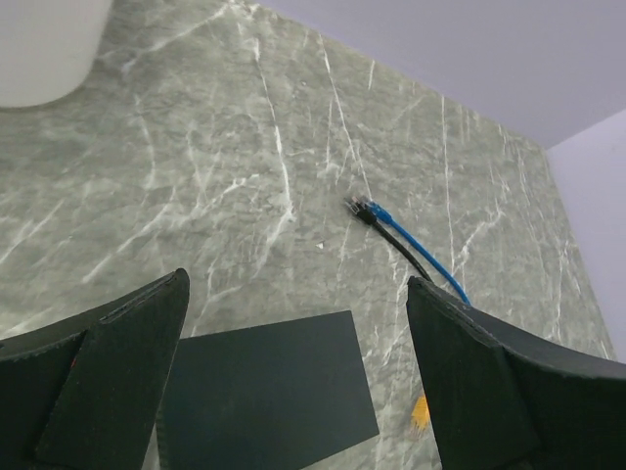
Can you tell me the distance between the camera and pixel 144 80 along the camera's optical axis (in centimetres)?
32.0

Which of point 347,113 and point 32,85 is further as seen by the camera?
point 347,113

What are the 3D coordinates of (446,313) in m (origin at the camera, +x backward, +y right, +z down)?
(-0.106, 0.037, 0.021)

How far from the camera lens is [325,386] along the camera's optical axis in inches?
11.31

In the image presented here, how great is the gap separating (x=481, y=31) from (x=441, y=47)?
0.172 ft

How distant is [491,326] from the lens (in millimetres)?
94

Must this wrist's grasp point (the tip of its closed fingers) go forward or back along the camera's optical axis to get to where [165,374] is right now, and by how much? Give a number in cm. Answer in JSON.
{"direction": "back", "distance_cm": 2.1}

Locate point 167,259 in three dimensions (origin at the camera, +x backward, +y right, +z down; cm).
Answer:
(-27.9, -10.5, 1.6)

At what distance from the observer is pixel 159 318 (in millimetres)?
122

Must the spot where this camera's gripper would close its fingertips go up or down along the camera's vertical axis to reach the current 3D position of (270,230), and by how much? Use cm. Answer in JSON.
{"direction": "up", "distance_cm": 2.4}

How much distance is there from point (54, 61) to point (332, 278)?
26.0 cm

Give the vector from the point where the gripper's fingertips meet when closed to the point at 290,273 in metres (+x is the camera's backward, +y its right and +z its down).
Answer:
(-0.186, -0.012, 0.014)

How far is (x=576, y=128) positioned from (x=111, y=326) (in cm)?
90.7

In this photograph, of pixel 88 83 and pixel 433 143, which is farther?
pixel 433 143

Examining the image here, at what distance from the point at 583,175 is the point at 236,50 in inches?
28.16

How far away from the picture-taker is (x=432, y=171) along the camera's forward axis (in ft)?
1.702

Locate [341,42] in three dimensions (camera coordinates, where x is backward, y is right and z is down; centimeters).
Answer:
(-50.3, 4.0, -25.8)

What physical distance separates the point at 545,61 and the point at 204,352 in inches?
24.68

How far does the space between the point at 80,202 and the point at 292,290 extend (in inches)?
6.82

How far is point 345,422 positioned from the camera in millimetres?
287

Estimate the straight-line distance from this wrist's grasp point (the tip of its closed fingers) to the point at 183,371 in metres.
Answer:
0.131

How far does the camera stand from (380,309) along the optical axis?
0.379 meters

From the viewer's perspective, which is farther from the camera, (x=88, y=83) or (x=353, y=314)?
(x=353, y=314)

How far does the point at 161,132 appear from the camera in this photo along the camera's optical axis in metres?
0.312

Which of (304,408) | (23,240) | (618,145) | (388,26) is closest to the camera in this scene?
(23,240)

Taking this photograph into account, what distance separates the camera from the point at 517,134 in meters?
0.735

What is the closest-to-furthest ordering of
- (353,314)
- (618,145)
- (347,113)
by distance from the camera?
(353,314) < (347,113) < (618,145)
